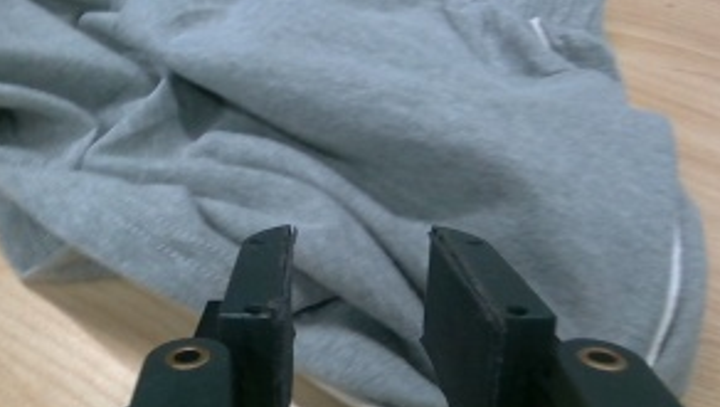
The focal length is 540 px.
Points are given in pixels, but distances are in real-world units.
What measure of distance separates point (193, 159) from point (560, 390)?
15.1 centimetres

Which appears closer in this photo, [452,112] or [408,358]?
[408,358]

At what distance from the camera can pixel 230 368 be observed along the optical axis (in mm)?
65

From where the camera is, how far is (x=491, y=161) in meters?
0.159

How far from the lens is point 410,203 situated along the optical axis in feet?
0.562

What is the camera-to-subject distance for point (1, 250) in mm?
180

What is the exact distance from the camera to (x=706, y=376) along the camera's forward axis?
0.171m

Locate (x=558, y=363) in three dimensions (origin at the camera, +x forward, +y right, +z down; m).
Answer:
(0.070, 0.025, 0.021)

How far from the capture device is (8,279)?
172mm

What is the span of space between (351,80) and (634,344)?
11.2cm

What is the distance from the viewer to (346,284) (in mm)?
144

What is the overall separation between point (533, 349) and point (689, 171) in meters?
0.196

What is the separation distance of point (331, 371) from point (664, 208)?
103 millimetres

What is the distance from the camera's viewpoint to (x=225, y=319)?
0.232 feet

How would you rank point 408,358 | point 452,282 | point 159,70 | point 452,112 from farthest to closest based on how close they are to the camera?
point 159,70, point 452,112, point 408,358, point 452,282

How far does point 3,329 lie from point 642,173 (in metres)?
0.202

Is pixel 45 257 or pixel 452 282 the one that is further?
pixel 45 257

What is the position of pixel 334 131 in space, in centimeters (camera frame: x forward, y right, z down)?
(17.6, -0.9, -2.3)

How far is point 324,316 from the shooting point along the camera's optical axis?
0.157 metres

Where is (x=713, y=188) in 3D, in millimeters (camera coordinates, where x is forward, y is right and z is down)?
(226, 141, -5)

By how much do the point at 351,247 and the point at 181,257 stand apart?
0.169ft

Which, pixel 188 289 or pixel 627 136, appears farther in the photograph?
pixel 627 136

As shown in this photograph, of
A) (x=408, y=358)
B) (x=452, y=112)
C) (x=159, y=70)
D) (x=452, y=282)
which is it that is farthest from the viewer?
(x=159, y=70)
